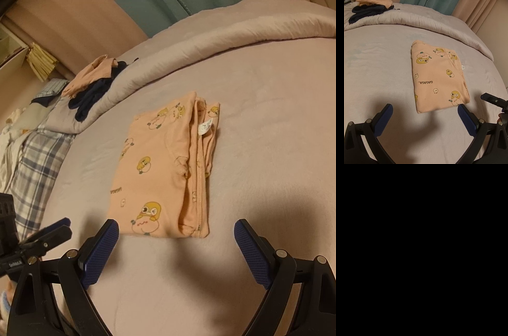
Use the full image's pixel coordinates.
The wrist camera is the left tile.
[request] So how far away from us is the garment seen at (x=163, y=168) in this picture?
[reply] 19 centimetres
[request] So how far away from us is the white label seen at (x=205, y=126) in this picture?
[reply] 20 centimetres
[request] So how far away from us is the rolled duvet seen at (x=204, y=46) in this picture?
[reply] 33 centimetres
[request] So how far away from us is point (x=206, y=225) in this picture?
[reply] 15 centimetres
[request] So how far away from us is point (x=106, y=146) in this picture?
[reply] 43 centimetres
[request] So how far away from us is point (x=135, y=213) in this picture?
[reply] 20 centimetres
[request] How do point (x=225, y=123) and point (x=251, y=170) compare, which is closer to the camera?
[reply] point (x=251, y=170)
